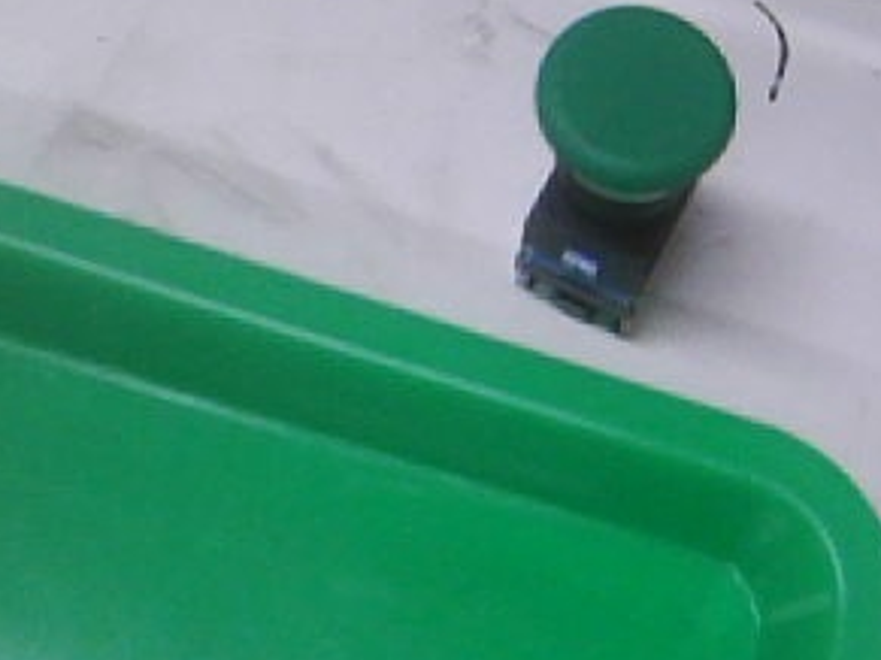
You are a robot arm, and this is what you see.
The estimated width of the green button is 3.7 centimetres.
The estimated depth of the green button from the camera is 27.4 centimetres.
